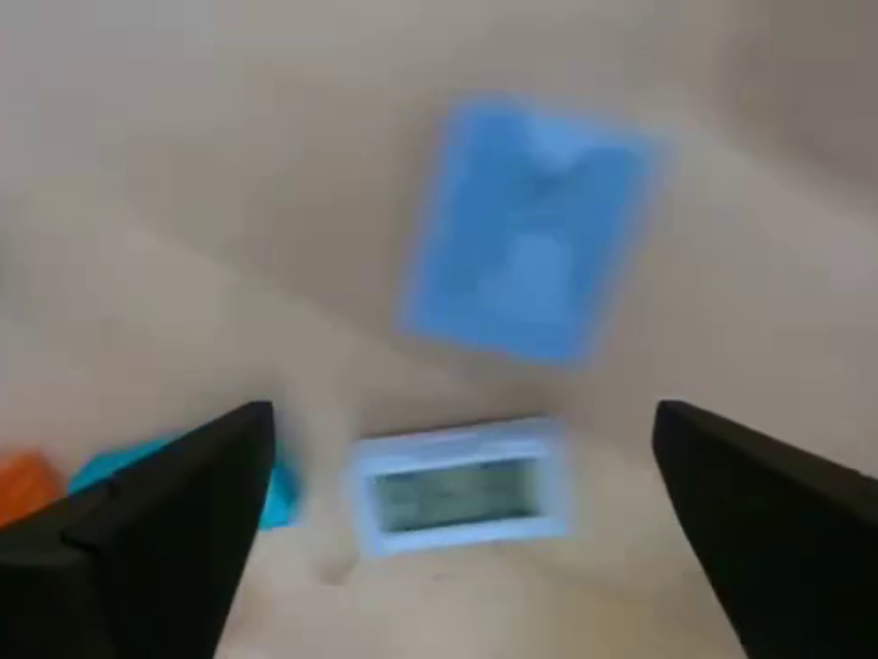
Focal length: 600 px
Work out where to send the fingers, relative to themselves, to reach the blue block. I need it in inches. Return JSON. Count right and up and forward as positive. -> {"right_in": 0.5, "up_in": 1.2, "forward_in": 1.3}
